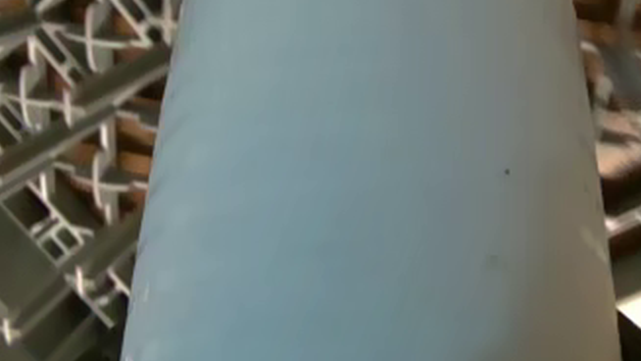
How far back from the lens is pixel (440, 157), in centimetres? 6.5 cm, roughly.
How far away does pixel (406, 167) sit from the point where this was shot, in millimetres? About 64 mm from the camera.
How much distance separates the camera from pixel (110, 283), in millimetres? Pixel (110, 283) sits about 382 mm away.
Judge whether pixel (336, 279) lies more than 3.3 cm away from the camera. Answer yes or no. yes
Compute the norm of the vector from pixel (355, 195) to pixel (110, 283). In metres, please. About 0.346 m, straight-line.
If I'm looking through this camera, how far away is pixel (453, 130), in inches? I'd estimate 2.6 in.
